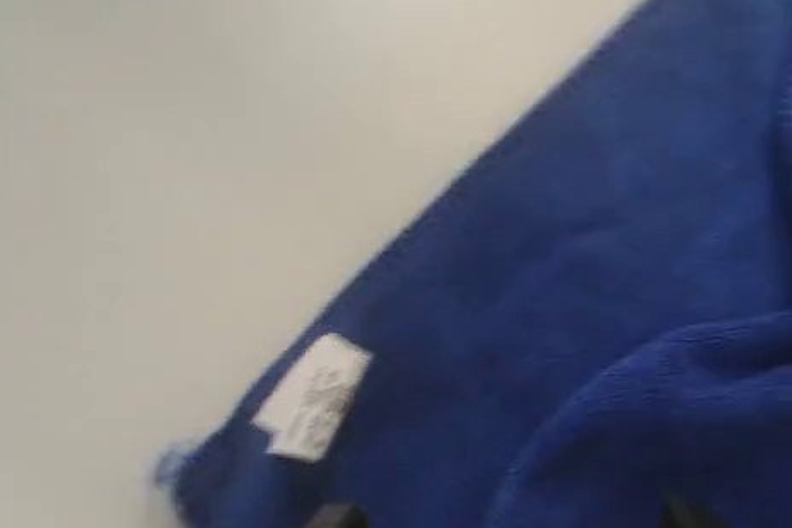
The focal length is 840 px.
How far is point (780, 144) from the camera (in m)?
0.248
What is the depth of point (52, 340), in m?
0.197
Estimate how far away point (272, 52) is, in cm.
22.5
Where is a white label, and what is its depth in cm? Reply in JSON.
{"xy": [313, 400], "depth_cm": 20.2}
